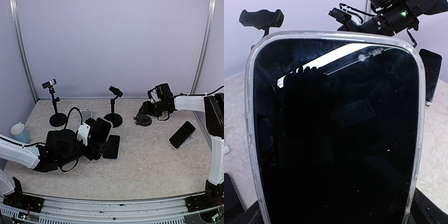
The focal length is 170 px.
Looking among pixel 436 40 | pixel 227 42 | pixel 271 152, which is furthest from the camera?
pixel 436 40

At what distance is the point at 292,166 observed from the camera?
0.204 feet

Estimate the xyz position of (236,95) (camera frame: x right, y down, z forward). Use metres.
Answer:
(-0.264, -0.043, 0.390)

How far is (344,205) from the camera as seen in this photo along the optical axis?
2.59 inches

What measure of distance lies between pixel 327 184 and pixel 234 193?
0.225 meters

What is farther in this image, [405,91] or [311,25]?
[311,25]

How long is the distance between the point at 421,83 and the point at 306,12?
0.602 meters

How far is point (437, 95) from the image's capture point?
1.479 ft

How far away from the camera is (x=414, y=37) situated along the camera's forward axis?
2.007 feet

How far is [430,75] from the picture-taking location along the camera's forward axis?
390 millimetres

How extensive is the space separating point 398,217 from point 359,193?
22 mm

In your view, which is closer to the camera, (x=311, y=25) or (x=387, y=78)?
(x=387, y=78)

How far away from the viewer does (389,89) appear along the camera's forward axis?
0.212 feet

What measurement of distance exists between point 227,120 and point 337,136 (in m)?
0.359

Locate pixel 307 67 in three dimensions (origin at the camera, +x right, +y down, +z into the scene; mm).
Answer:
(-11, -16, 60)

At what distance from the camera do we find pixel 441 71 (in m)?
0.584

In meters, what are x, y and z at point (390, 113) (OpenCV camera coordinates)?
(0.022, 0.001, 0.066)

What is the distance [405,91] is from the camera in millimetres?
65

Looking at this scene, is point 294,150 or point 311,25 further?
point 311,25

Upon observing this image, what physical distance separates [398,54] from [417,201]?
0.220 feet

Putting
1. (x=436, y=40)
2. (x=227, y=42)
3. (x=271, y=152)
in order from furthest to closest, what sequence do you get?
(x=436, y=40), (x=227, y=42), (x=271, y=152)

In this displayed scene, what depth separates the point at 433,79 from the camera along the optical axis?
1.277ft

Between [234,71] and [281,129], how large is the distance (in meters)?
0.545
